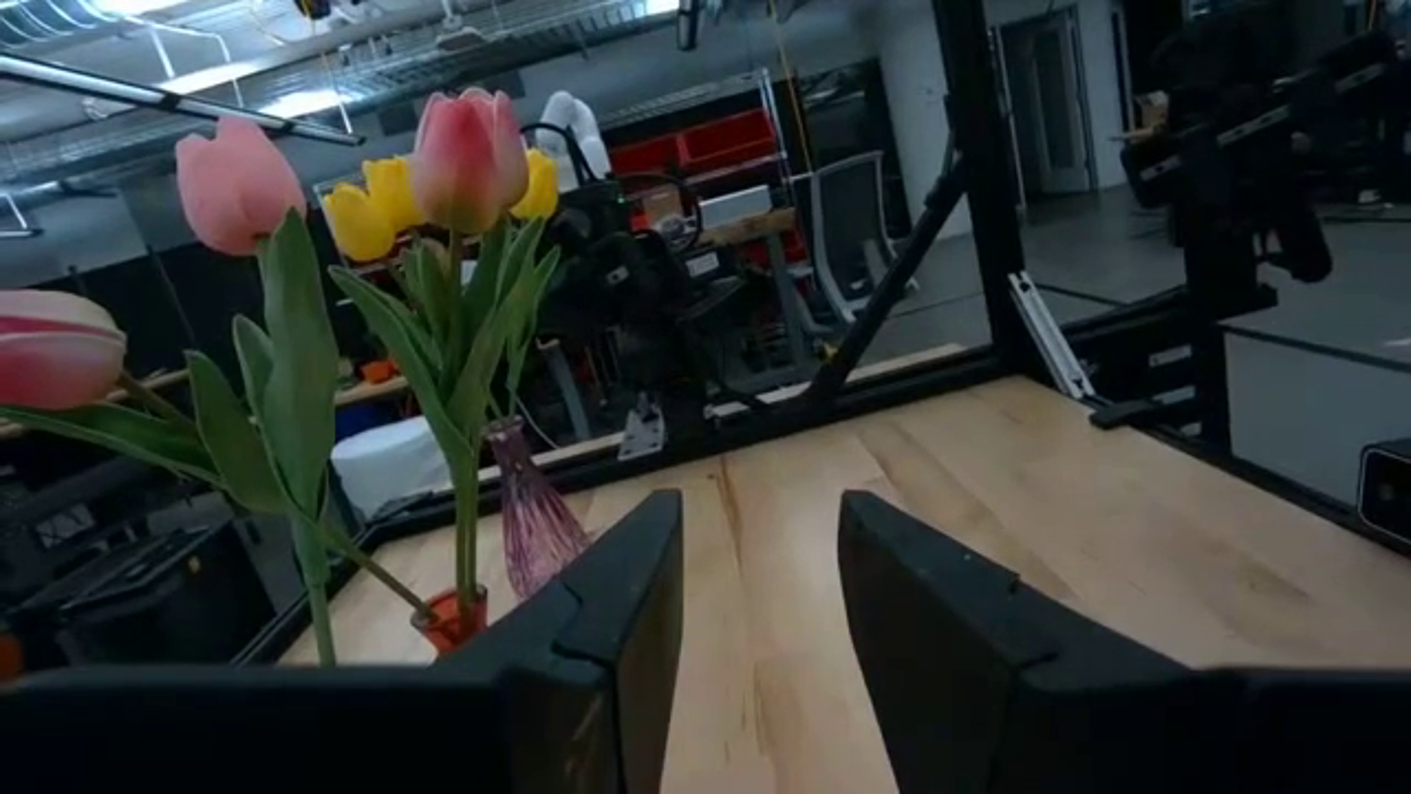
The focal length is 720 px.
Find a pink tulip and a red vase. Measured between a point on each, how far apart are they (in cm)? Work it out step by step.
Pink tulip: at (237, 179), depth ~ 21.9 cm
Red vase: at (444, 629), depth ~ 34.1 cm
Gap in the image plane ~ 17.9 cm
Depth gap = 34.1 - 21.9 = 12.2 cm
Distance = sqrt(gap in the image plane**2 + depth gap**2) = sqrt(17.9**2 + 12.2**2) = 21.7 cm
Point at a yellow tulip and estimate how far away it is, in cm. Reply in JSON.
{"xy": [364, 234], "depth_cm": 43.6}
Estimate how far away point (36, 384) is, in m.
0.195
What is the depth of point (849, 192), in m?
3.204
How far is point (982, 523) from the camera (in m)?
0.500
